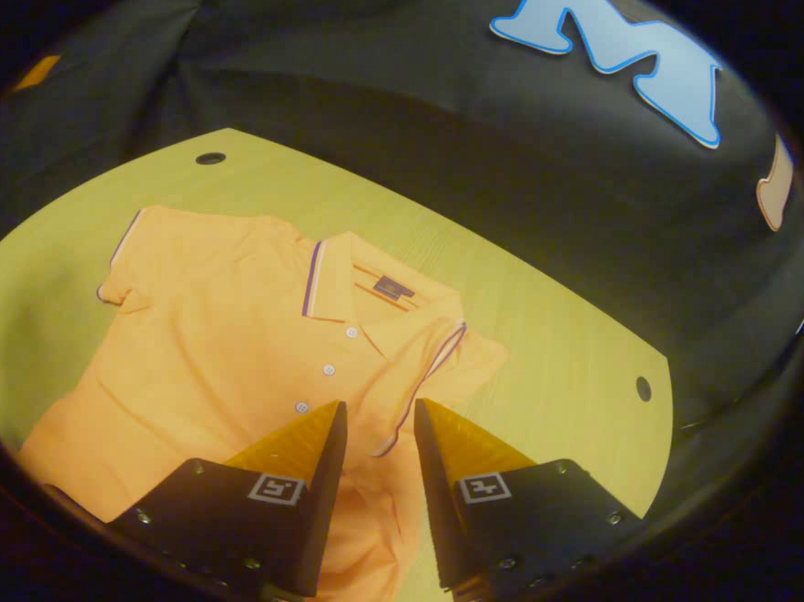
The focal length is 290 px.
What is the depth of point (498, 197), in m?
0.405
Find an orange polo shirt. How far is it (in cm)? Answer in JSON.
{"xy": [276, 323], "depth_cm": 22.8}
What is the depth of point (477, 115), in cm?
33.2
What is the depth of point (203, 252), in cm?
25.8
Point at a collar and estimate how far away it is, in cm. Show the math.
Position in the image: (340, 253)
Edge pixels: (310, 264), (429, 326)
Size in pixels = sqrt((429 - 310)**2 + (326 - 264)**2) = 134 px
Real size ~ 13.5 cm
Depth = focal length * real size / size in pixels = 290 * 13.5 / 134 = 29.2 cm
